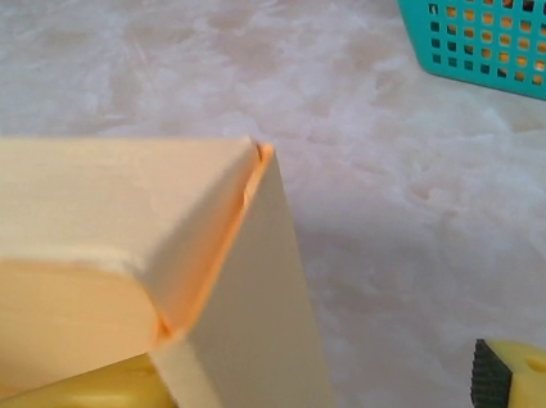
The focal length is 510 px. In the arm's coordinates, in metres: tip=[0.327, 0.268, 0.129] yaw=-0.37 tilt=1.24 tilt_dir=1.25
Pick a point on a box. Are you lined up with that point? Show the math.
Box: at (75, 234)
Spot straight below the gripper: below the picture
Offset right in the picture ≈ -0.029 m
Offset up in the picture ≈ -0.002 m
Picture right, in the arm's axes = (cos(yaw), sin(yaw)) = (cos(-0.37), sin(-0.37)) = (0.932, -0.362)
Picture up, in the arm's axes = (-sin(yaw), cos(yaw)) = (0.362, 0.932)
Move = offset right × picture right + offset up × picture up = -0.029 × (0.932, -0.362) + (-0.002) × (0.362, 0.932) = (-0.028, 0.009) m
Target = tip + move = (0.327, 0.268) + (-0.028, 0.009) = (0.299, 0.277) m
Length of the move = √((-0.028)² + 0.009²) = 0.029 m
Lined up (within 0.02 m)? 0.029 ≥ 0.02, so no
